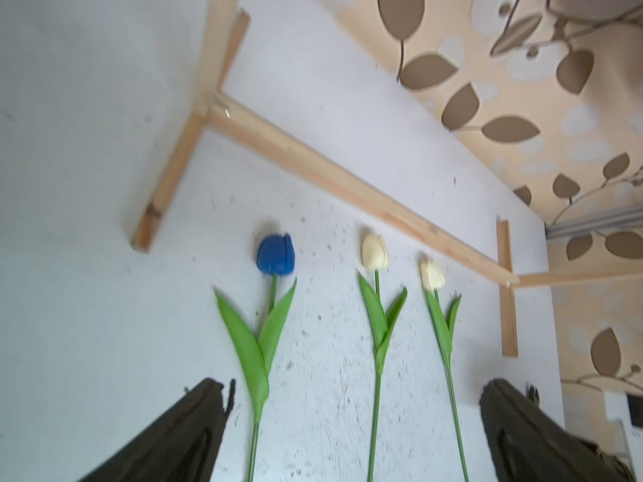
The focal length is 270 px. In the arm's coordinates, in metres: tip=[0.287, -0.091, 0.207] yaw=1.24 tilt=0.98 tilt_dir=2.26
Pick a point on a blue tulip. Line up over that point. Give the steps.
Blue tulip: at (277, 250)
Spot straight below the gripper: (221, 358)
Offset right in the picture ≈ 0.031 m
Offset up in the picture ≈ 0.094 m
Picture right, in the arm's axes = (cos(yaw), sin(yaw)) = (cos(1.24), sin(1.24)) = (0.325, 0.946)
Picture up, in the arm's axes = (-sin(yaw), cos(yaw)) = (-0.946, 0.325)
Move = offset right × picture right + offset up × picture up = 0.031 × (0.325, 0.946) + 0.094 × (-0.946, 0.325) = (-0.079, 0.060) m
New position = tip + move = (0.287, -0.091) + (-0.079, 0.060) = (0.208, -0.031) m
Distance to move = √((-0.079)² + 0.060²) = 0.099 m
Lined up before moving (within 0.02 m)? 0.099 ≥ 0.02, so no
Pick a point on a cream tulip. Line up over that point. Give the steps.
Cream tulip: at (373, 246)
Spot straight below the gripper: (221, 358)
Offset right in the picture ≈ 0.156 m
Offset up in the picture ≈ 0.119 m
Picture right, in the arm's axes = (cos(yaw), sin(yaw)) = (cos(1.24), sin(1.24)) = (0.325, 0.946)
Picture up, in the arm's axes = (-sin(yaw), cos(yaw)) = (-0.946, 0.325)
Move = offset right × picture right + offset up × picture up = 0.156 × (0.325, 0.946) + 0.119 × (-0.946, 0.325) = (-0.062, 0.186) m
New position = tip + move = (0.287, -0.091) + (-0.062, 0.186) = (0.225, 0.095) m
Distance to move = √((-0.062)² + 0.186²) = 0.196 m
Lined up before moving (within 0.02 m)? 0.196 ≥ 0.02, so no
